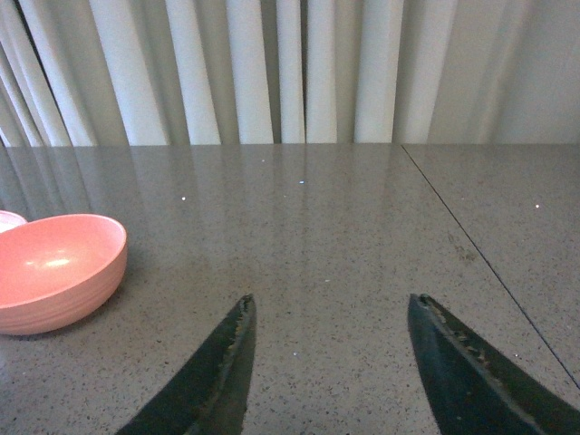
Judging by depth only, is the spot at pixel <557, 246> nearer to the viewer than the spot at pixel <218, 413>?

No

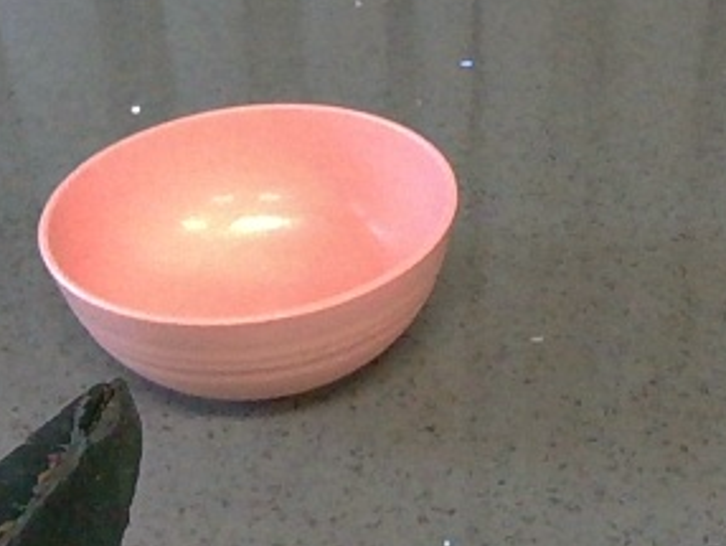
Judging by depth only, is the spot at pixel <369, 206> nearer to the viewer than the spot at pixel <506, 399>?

No

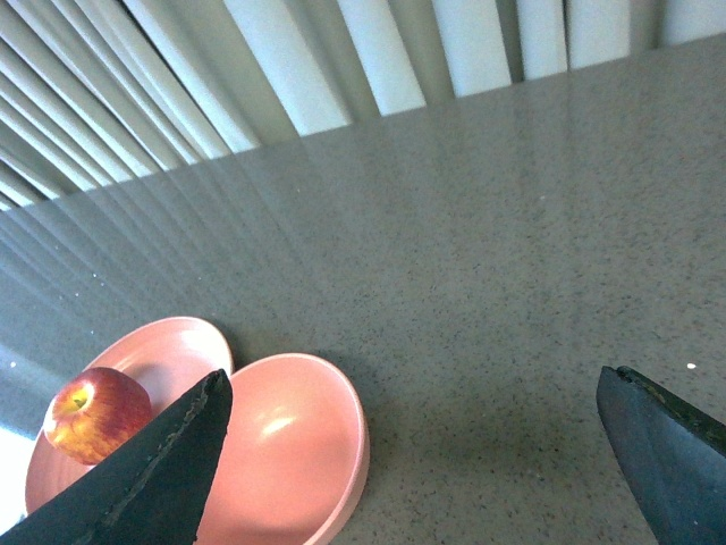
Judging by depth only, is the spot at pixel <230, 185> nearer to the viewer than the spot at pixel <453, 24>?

No

